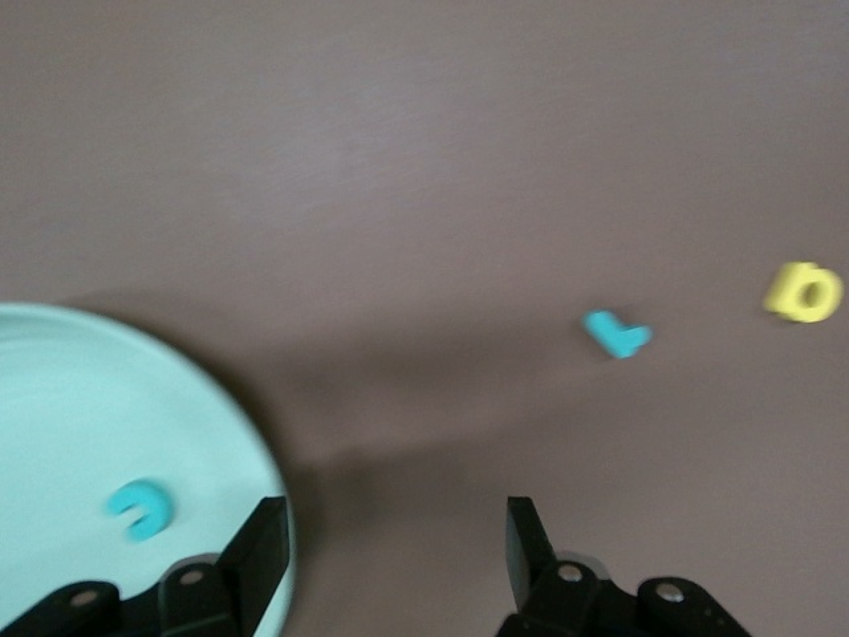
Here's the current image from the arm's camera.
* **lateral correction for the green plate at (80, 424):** Left.
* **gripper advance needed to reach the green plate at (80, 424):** 2.0 inches.
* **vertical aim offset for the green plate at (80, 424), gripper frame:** Up: 0.6 inches.
